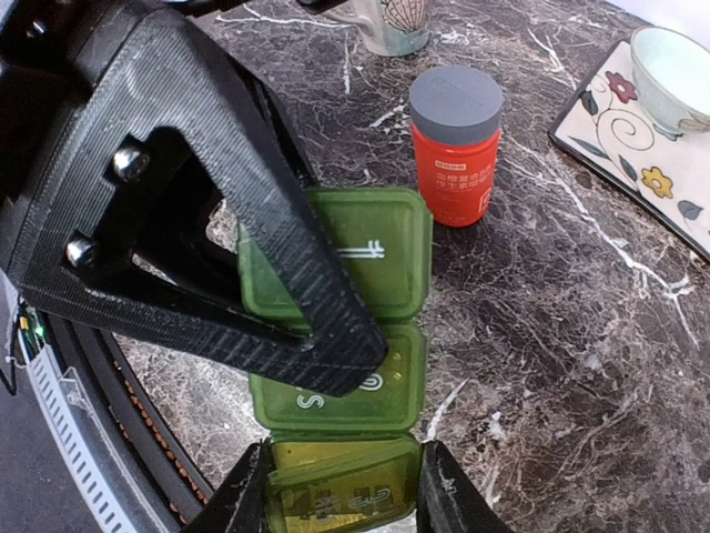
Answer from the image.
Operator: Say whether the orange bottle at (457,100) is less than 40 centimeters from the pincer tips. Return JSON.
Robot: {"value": true}
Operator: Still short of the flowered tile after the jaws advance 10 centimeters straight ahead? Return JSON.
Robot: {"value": true}
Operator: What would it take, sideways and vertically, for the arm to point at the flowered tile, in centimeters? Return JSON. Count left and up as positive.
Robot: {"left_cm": -26.8, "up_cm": 6.1}
